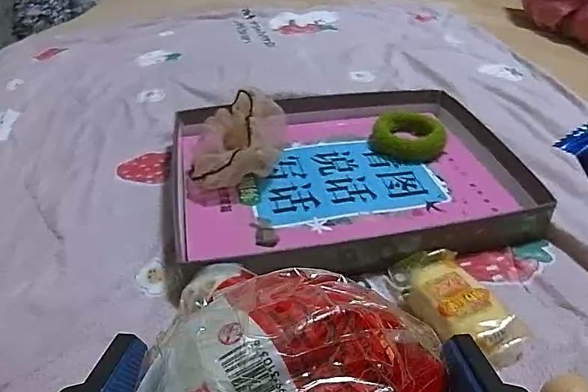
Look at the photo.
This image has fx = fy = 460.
Q1. Turned a quarter turn counterclockwise, would the beige scrunchie sit above the yellow snack pack in the picture?
A1. no

Q2. After the yellow snack pack and the beige scrunchie trade places, the beige scrunchie ends up on which side of where it started in the image, left or right?
A2. right

Q3. If I tell someone to run a cable straight from the camera to one object, which needs less cable, the beige scrunchie or the yellow snack pack?
A3. the yellow snack pack

Q4. Rebuilding this photo as paper cutout layers, should the beige scrunchie be placed in front of the yellow snack pack?
A4. no

